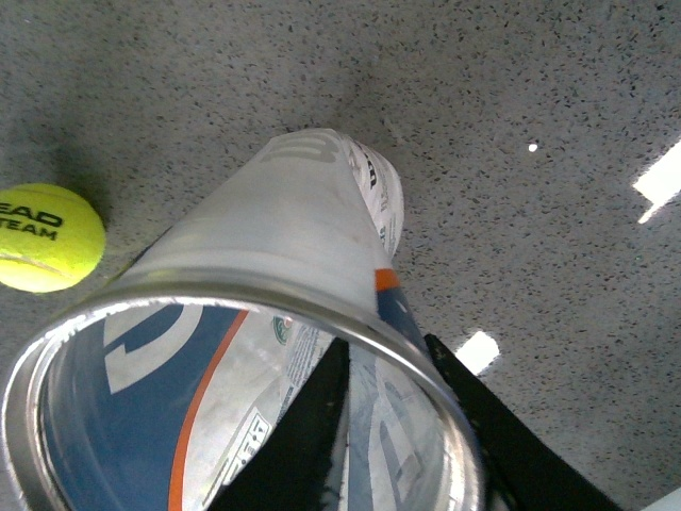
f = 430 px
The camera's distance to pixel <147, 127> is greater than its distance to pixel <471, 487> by 0.19 meters.
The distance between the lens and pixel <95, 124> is 0.27 meters.
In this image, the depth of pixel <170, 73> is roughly 0.25 meters.
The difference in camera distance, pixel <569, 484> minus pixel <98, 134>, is -0.21 meters.
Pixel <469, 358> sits 0.29 meters from the camera.
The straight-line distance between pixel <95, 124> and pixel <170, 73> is 0.06 meters.
